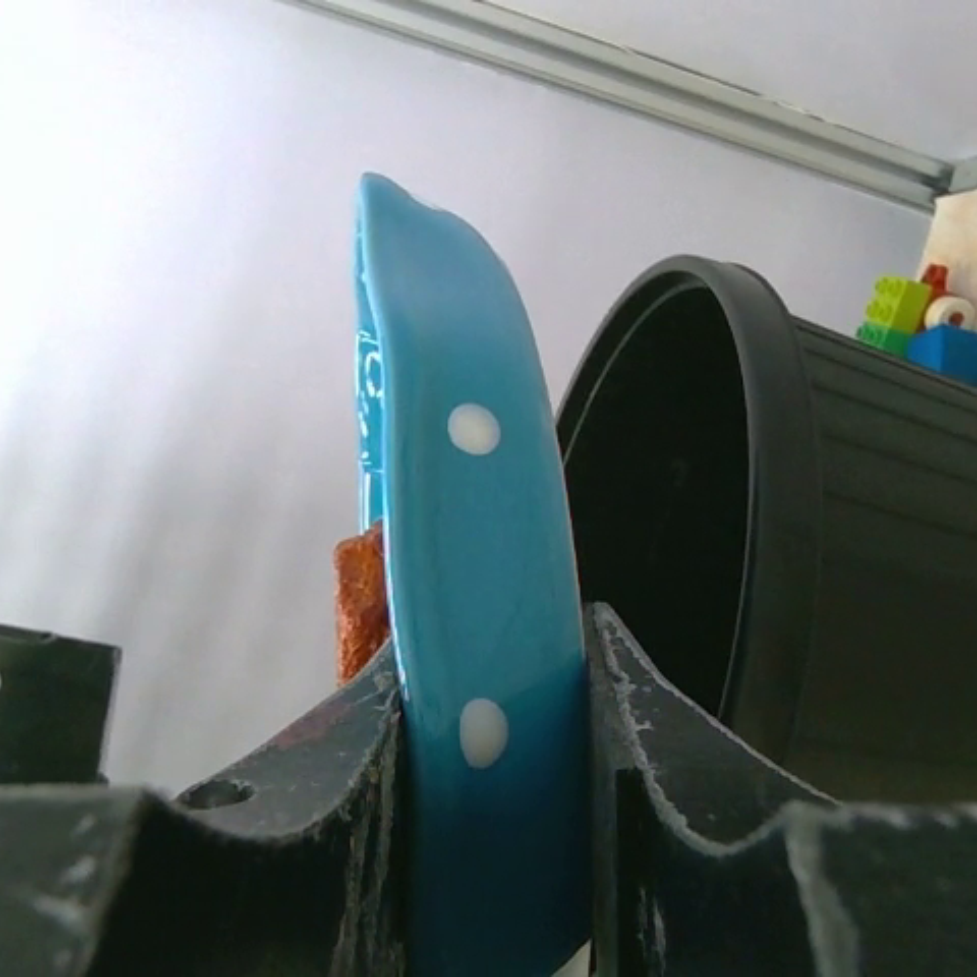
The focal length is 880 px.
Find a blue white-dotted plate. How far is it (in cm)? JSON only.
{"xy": [461, 448], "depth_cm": 11.3}
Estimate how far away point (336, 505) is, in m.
0.618
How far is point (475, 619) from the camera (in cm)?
10.6
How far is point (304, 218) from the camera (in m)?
0.587
